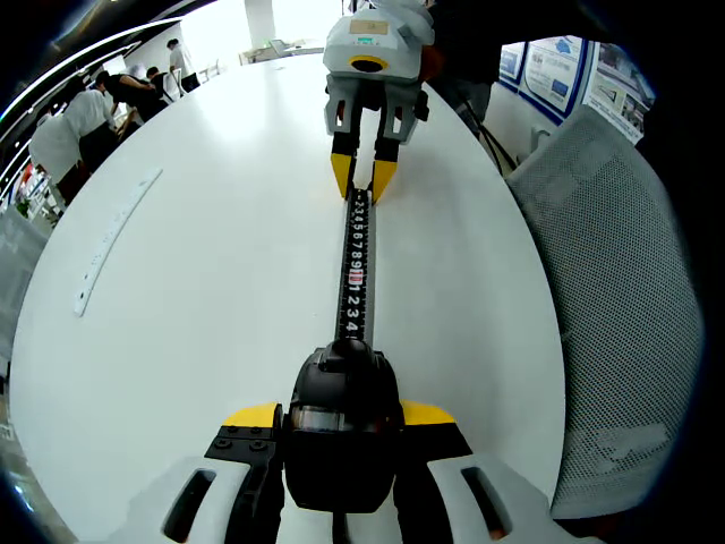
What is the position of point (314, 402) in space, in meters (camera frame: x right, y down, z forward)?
(-0.013, 0.041, 0.078)

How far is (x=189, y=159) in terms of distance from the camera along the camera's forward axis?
33.1 cm

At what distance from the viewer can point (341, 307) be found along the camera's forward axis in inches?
6.94

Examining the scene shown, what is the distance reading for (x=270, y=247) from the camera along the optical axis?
0.698 ft

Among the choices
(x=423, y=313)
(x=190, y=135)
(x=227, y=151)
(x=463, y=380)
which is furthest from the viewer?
(x=190, y=135)

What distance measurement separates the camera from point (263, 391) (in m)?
0.15

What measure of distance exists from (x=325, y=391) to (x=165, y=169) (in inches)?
20.47

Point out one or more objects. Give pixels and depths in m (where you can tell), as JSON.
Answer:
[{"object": "grey mesh chair", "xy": [617, 317]}, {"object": "case", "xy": [342, 419], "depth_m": 0.072}, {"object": "blade", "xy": [354, 255], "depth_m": 0.196}]

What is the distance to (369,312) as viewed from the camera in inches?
6.90

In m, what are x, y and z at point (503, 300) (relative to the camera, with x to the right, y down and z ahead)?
(0.133, 0.012, 0.179)

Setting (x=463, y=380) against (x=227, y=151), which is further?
(x=227, y=151)

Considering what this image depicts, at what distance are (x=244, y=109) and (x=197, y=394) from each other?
2.063ft

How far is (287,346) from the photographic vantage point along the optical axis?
0.556 feet

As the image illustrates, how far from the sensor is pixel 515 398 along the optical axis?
14.0cm

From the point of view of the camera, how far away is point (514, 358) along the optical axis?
155 mm

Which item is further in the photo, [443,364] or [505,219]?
[505,219]

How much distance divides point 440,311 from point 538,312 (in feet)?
0.34
